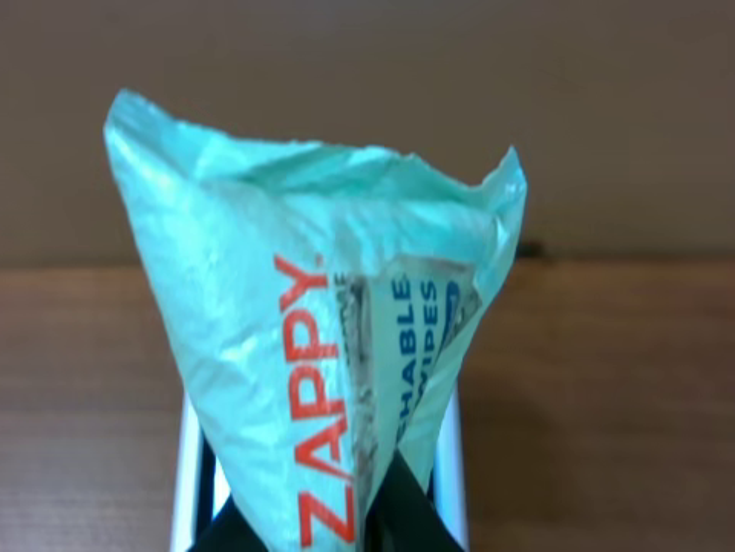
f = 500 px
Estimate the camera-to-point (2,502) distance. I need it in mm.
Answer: 216
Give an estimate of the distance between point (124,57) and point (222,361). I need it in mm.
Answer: 184
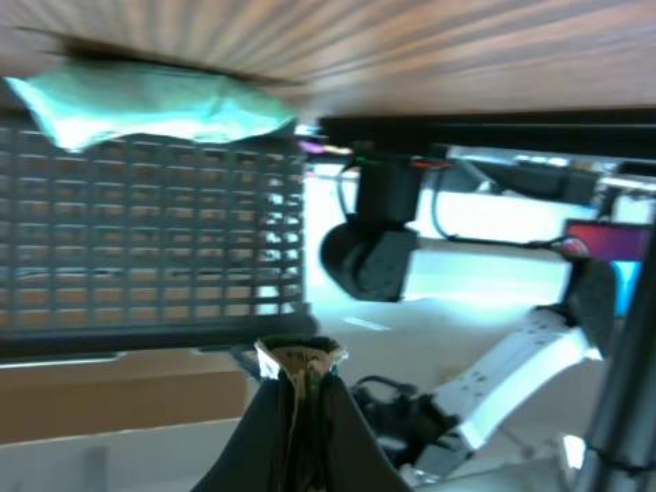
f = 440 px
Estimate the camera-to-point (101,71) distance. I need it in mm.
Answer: 176
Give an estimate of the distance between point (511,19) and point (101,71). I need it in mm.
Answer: 157
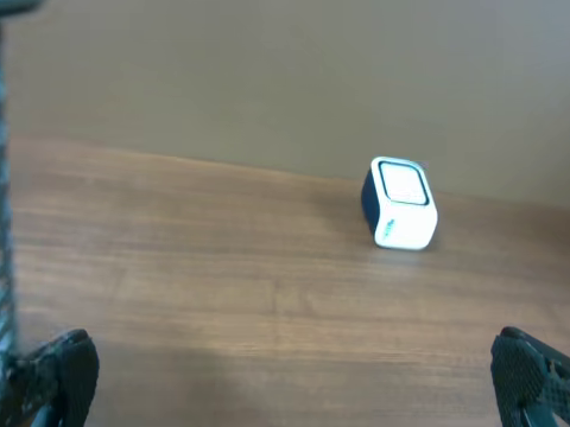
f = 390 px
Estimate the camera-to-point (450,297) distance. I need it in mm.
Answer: 485
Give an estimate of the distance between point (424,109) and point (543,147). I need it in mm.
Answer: 257
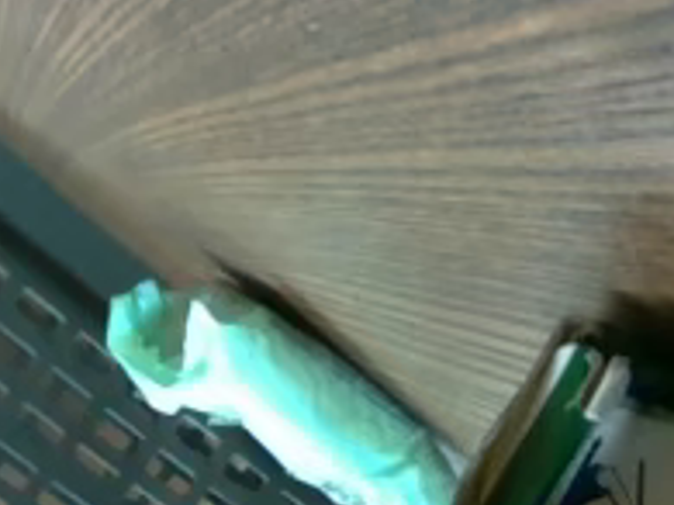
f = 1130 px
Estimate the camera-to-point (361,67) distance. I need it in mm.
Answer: 108
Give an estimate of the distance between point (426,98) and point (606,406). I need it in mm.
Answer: 35
